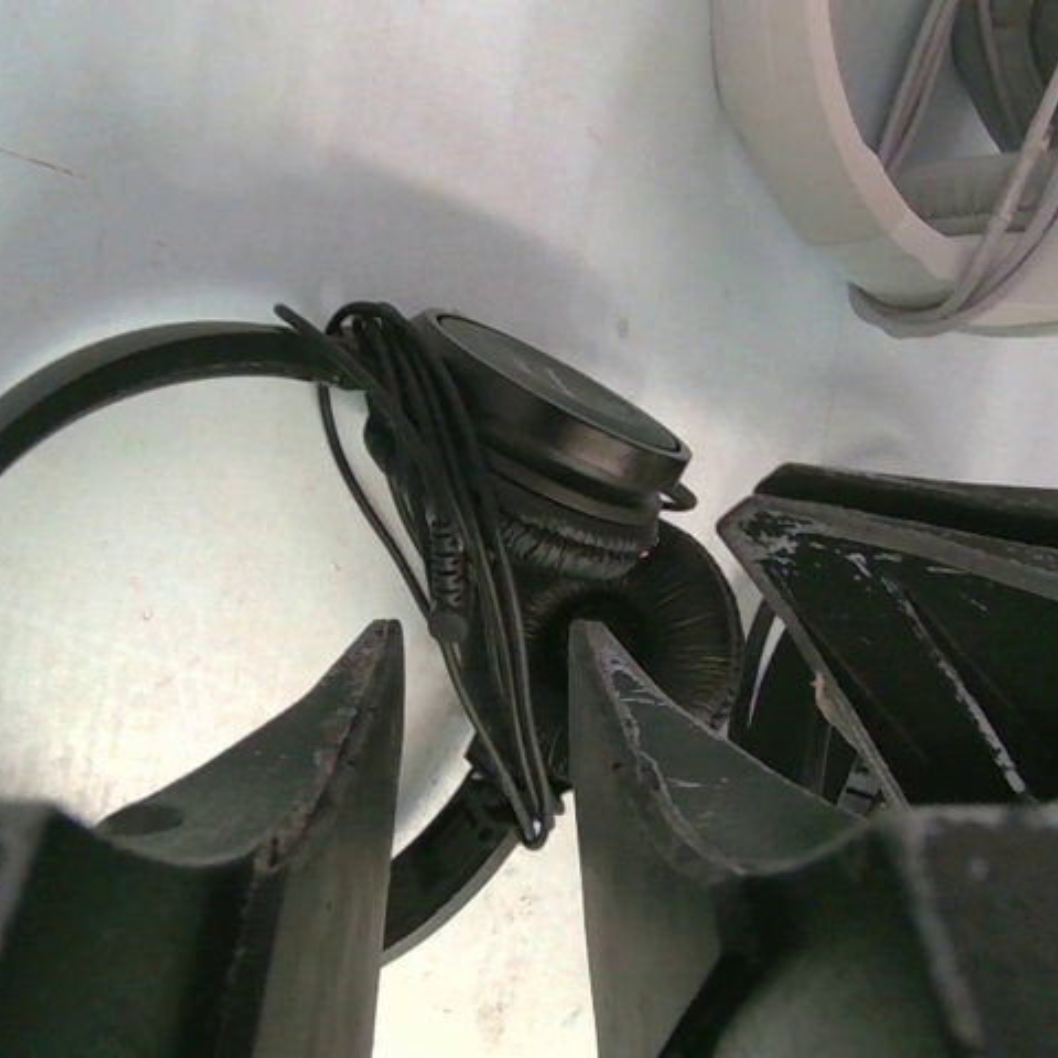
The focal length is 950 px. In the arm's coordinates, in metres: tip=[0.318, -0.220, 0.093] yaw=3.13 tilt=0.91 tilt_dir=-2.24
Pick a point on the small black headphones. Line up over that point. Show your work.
Small black headphones: pixel (532, 468)
Going straight down, the gripper lands at: (254, 546)
Offset right in the image ~ 0.035 m
Offset up in the image ~ 0.020 m
Image right, in the arm's axes = (cos(yaw), sin(yaw)) = (cos(3.13), sin(3.13)) = (-1.000, 0.012)
Image up, in the arm's axes = (-sin(yaw), cos(yaw)) = (-0.012, -1.000)
Move = offset right * image right + offset up * image up = 0.035 * (-1.000, 0.012) + 0.020 * (-0.012, -1.000) = (-0.035, -0.020) m
New position = tip + move = (0.318, -0.220) + (-0.035, -0.020) = (0.283, -0.240) m
Distance to move = sqrt((-0.035)**2 + (-0.020)**2) = 0.040 m
Lined up already (within 0.02 m)? 0.040 >= 0.02, so no
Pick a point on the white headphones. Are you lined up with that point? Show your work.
White headphones: pixel (1056, 236)
Going straight down, the gripper lands at: (254, 546)
Offset right in the image ~ 0.208 m
Offset up in the image ~ 0.073 m
Image right, in the arm's axes = (cos(yaw), sin(yaw)) = (cos(3.13), sin(3.13)) = (-1.000, 0.012)
Image up, in the arm's axes = (-sin(yaw), cos(yaw)) = (-0.012, -1.000)
Move = offset right * image right + offset up * image up = 0.208 * (-1.000, 0.012) + 0.073 * (-0.012, -1.000) = (-0.209, -0.071) m
New position = tip + move = (0.318, -0.220) + (-0.209, -0.071) = (0.109, -0.291) m
Distance to move = sqrt((-0.209)**2 + (-0.071)**2) = 0.221 m
Lined up (within 0.02 m)? 0.221 >= 0.02, so no
